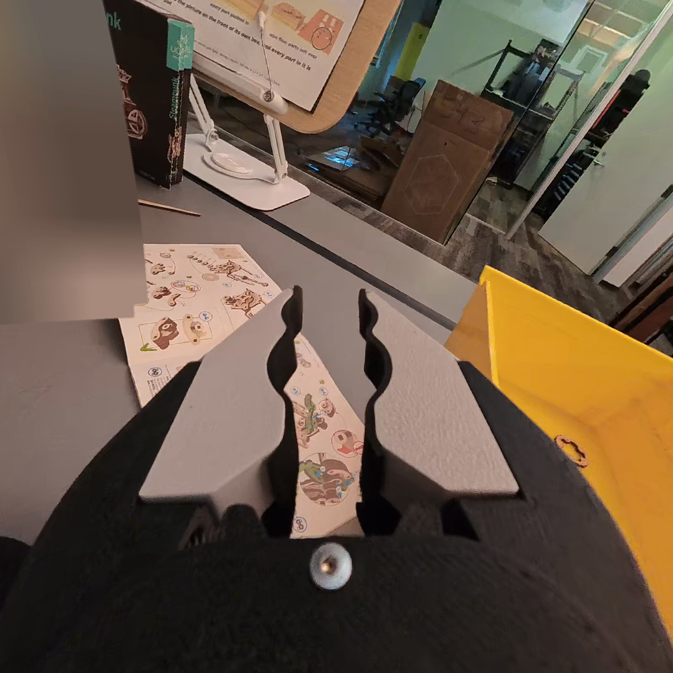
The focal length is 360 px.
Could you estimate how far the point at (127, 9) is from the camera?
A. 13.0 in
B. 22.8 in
A

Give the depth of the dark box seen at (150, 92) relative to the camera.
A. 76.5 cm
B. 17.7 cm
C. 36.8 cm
C

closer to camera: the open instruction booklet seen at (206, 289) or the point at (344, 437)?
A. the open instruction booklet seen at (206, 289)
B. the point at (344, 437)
B

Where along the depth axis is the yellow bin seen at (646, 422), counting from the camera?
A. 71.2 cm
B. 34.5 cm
B

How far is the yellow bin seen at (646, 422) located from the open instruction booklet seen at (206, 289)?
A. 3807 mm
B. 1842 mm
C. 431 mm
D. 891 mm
C

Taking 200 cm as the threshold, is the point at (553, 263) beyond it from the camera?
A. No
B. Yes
B

